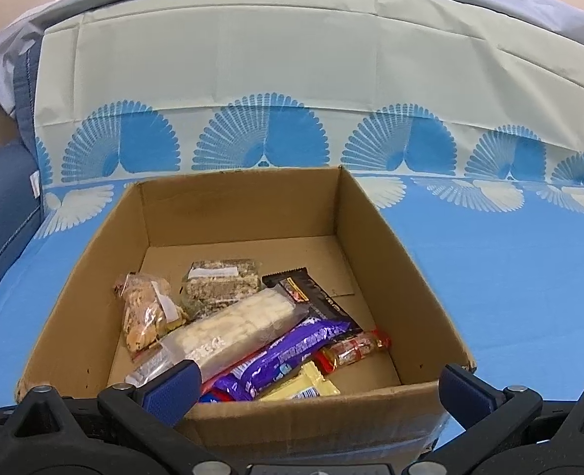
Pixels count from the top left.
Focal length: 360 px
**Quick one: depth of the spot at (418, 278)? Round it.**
About 26 cm.

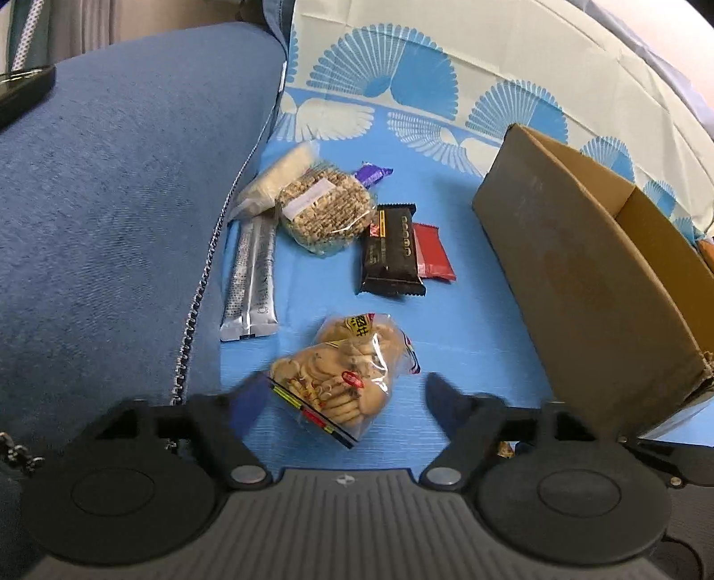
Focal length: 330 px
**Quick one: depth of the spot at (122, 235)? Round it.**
About 10 cm.

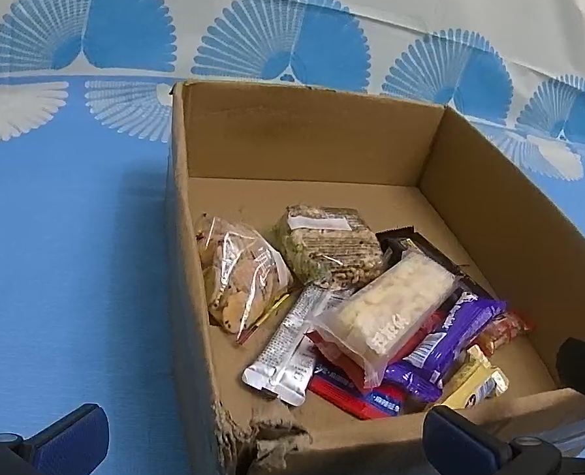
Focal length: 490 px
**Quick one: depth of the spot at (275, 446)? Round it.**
About 15 cm.

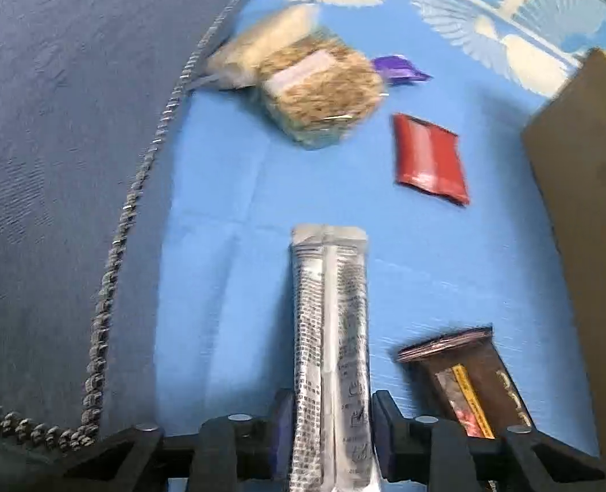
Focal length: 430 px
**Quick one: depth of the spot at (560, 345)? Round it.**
About 25 cm.

